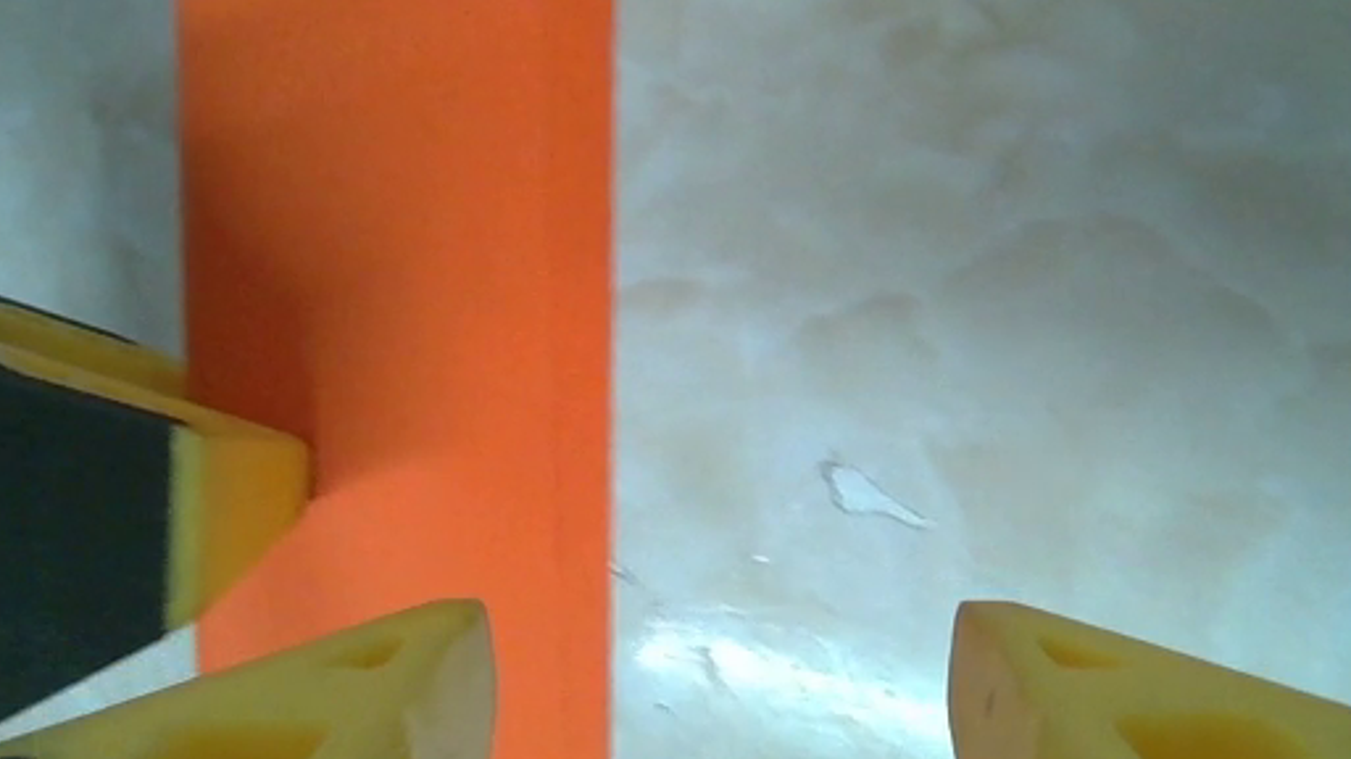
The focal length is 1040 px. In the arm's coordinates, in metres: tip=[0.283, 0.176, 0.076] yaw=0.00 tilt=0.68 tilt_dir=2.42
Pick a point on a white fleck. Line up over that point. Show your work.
White fleck: pixel (854, 488)
Where the gripper would land: (957, 495)
Error right in the picture: about -0.016 m
Error up in the picture: about -0.001 m
Picture right, in the arm's axes = (cos(yaw), sin(yaw)) = (cos(0.00), sin(0.00)) = (1.000, 0.000)
Picture up, in the arm's axes = (-sin(yaw), cos(yaw)) = (0.000, 1.000)
Move = error right * picture right + error up * picture up = -0.016 * (1.000, 0.000) + (-0.001) * (0.000, 1.000) = (-0.016, -0.001) m
Target = tip + move = (0.283, 0.176) + (-0.016, -0.001) = (0.267, 0.175) m
Length of the move = sqrt((-0.016)^2 + (-0.001)^2) = 0.016 m
Lined up before moving (within 0.02 m)? 0.016 < 0.02, so yes
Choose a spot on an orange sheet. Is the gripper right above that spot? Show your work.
Orange sheet: pixel (396, 98)
Where the gripper would land: (957, 495)
Error right in the picture: about -0.109 m
Error up in the picture: about 0.064 m
Picture right, in the arm's axes = (cos(yaw), sin(yaw)) = (cos(0.00), sin(0.00)) = (1.000, 0.000)
Picture up, in the arm's axes = (-sin(yaw), cos(yaw)) = (0.000, 1.000)
Move = error right * picture right + error up * picture up = -0.109 * (1.000, 0.000) + 0.064 * (0.000, 1.000) = (-0.109, 0.064) m
Target = tip + move = (0.283, 0.176) + (-0.109, 0.064) = (0.174, 0.240) m
Length of the move = sqrt((-0.109)^2 + 0.064^2) = 0.126 m
Lined up (within 0.02 m)? 0.126 >= 0.02, so no
